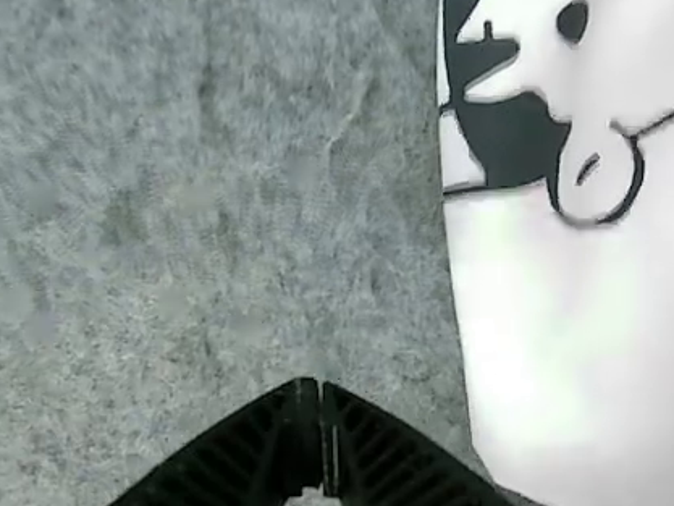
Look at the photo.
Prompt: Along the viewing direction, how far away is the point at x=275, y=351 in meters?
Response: 0.20 meters

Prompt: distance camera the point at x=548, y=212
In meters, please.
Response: 0.18 meters

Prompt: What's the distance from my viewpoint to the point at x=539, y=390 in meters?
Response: 0.19 meters

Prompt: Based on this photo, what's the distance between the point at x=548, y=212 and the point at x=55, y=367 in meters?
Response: 0.13 meters

